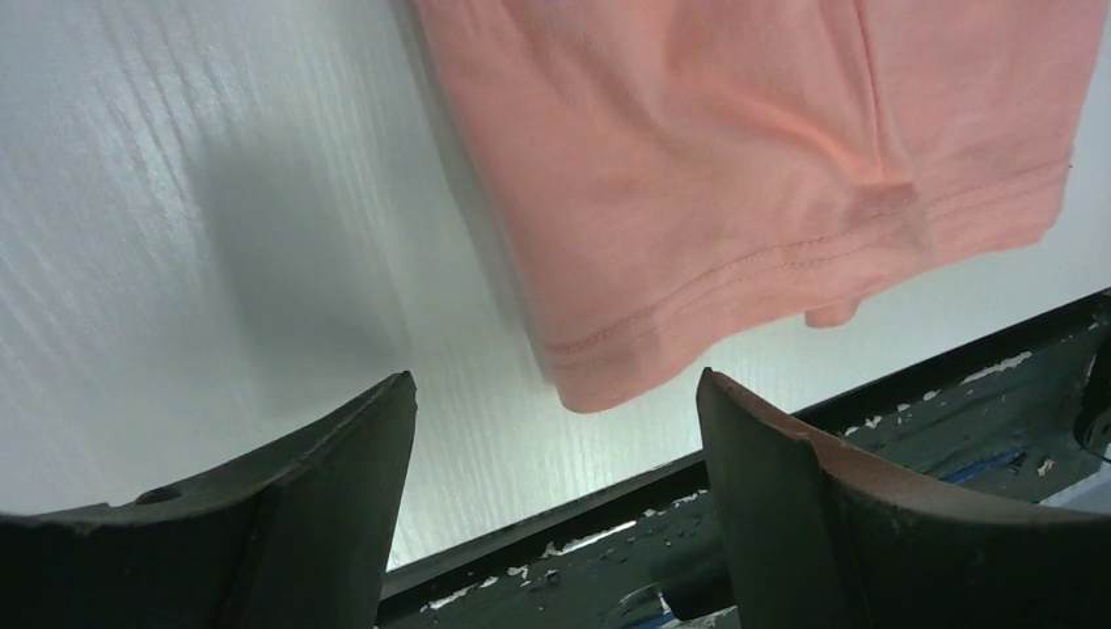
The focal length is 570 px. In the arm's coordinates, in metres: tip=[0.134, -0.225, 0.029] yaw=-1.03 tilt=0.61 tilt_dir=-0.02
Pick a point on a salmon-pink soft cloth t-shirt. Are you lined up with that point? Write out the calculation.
Salmon-pink soft cloth t-shirt: pixel (750, 156)
Where the gripper would land if lowered straight down: (544, 370)
Offset right in the picture ≈ 0.062 m
Offset up in the picture ≈ 0.056 m
Picture right, in the arm's axes = (cos(yaw), sin(yaw)) = (cos(-1.03), sin(-1.03)) = (0.515, -0.857)
Picture up, in the arm's axes = (-sin(yaw), cos(yaw)) = (0.857, 0.515)
Move = offset right · picture right + offset up · picture up = 0.062 · (0.515, -0.857) + 0.056 · (0.857, 0.515) = (0.080, -0.024) m
Target = tip + move = (0.134, -0.225) + (0.080, -0.024) = (0.214, -0.249) m
Length of the move = √(0.080² + (-0.024)²) = 0.084 m
Lined up (within 0.02 m)? 0.084 ≥ 0.02, so no
